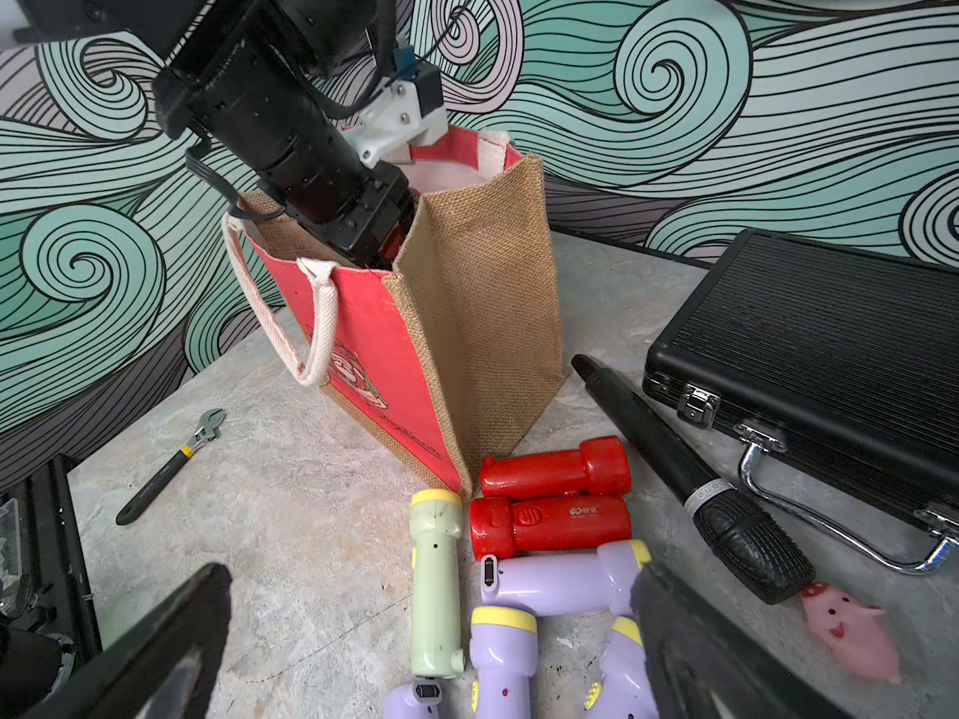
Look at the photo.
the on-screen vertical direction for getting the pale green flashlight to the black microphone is up
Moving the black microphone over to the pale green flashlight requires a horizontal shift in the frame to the left.
